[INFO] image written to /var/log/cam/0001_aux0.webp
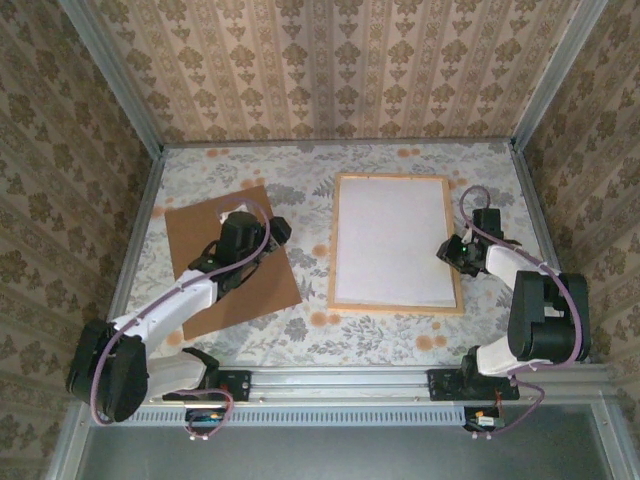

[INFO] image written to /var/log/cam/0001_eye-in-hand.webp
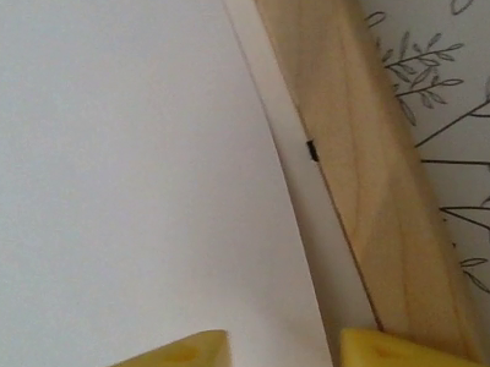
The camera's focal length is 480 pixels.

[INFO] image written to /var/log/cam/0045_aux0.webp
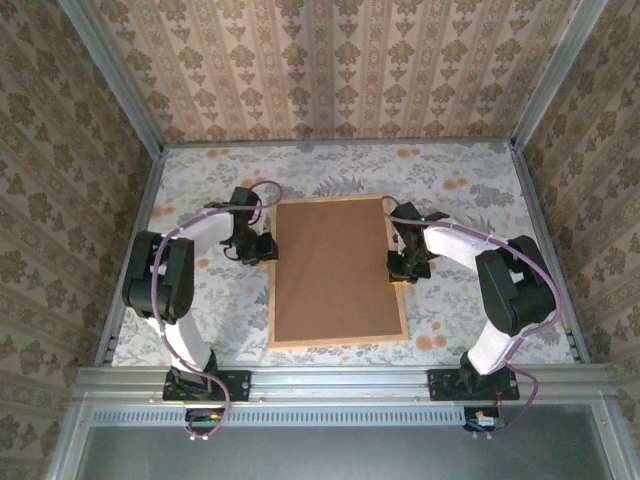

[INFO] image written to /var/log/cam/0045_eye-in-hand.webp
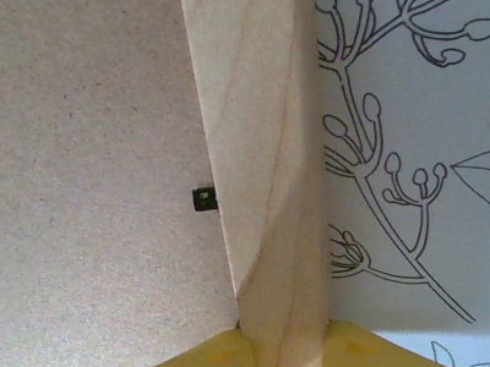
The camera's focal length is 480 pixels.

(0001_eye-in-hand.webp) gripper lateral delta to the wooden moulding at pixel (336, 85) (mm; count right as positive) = 10
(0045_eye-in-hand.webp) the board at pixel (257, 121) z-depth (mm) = 76
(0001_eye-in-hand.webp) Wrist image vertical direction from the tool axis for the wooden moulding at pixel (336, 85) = up
